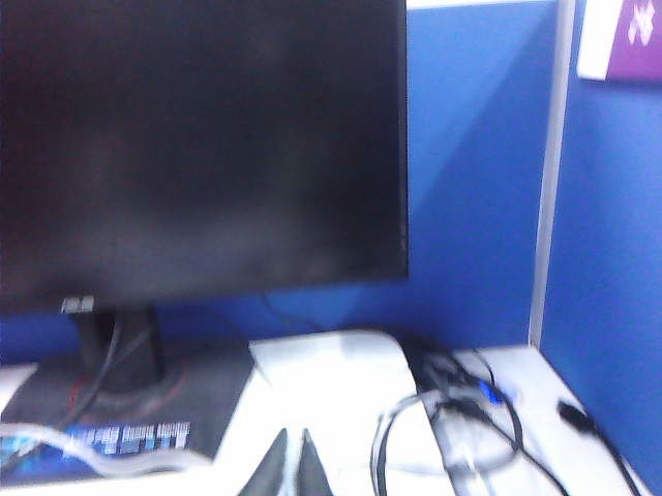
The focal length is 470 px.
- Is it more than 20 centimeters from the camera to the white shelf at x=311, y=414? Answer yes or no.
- Yes.
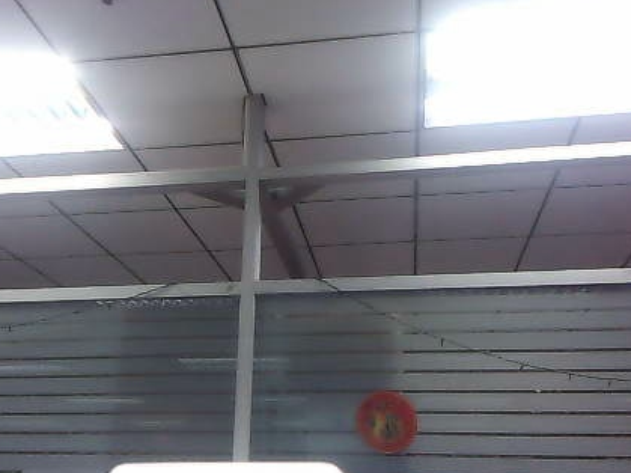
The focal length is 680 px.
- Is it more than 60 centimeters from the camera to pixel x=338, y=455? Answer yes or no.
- Yes.
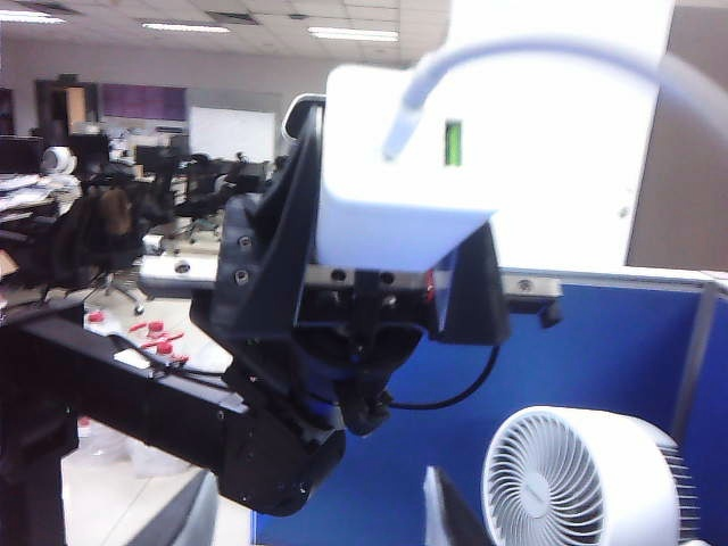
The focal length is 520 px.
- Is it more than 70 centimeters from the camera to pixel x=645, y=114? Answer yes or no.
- Yes.
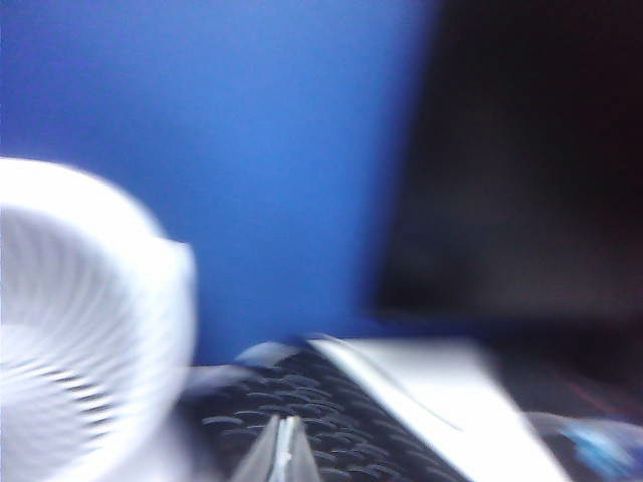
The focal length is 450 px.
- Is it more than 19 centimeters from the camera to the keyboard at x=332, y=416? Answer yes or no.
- Yes.
